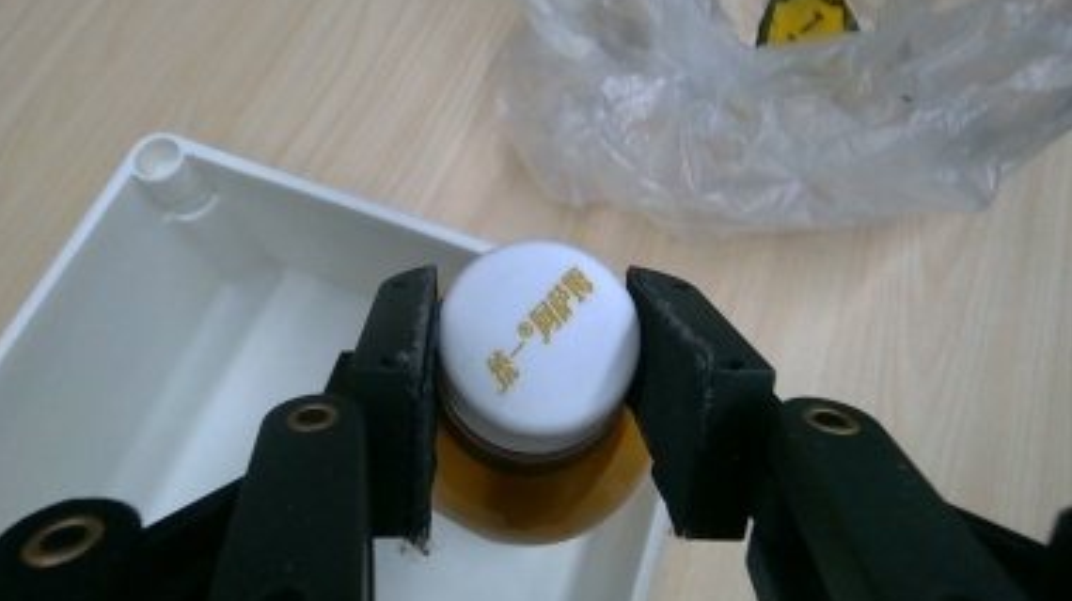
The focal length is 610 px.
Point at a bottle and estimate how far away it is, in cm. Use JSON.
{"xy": [548, 396], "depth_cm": 8.5}
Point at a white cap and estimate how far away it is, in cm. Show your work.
Location: (540, 342)
Edge pixels: (441, 348), (638, 348)
Span in the image = 638 - 441 = 197 px
Actual span: about 2.9 cm
Distance from the camera = focal length * actual span / span in the image = 610 * 2.9 / 197 = 9.0 cm
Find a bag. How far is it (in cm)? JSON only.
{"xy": [754, 86], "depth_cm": 24.4}
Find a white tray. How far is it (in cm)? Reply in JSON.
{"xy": [187, 323], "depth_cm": 25.5}
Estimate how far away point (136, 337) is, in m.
0.230
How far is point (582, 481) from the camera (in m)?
0.097
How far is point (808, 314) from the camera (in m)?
0.262
